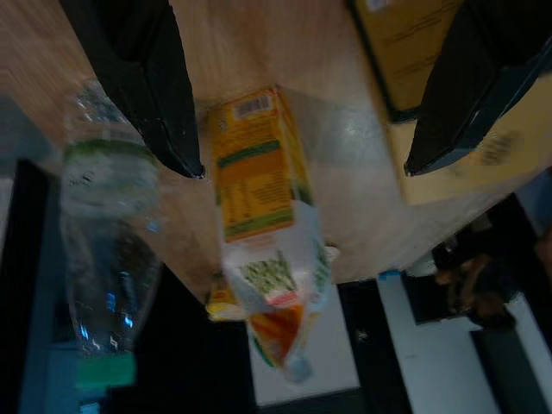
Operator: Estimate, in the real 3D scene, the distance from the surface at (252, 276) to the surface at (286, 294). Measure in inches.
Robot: Estimated: 1.0 in.
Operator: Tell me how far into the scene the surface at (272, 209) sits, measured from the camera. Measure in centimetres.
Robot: That's 24.3 cm.
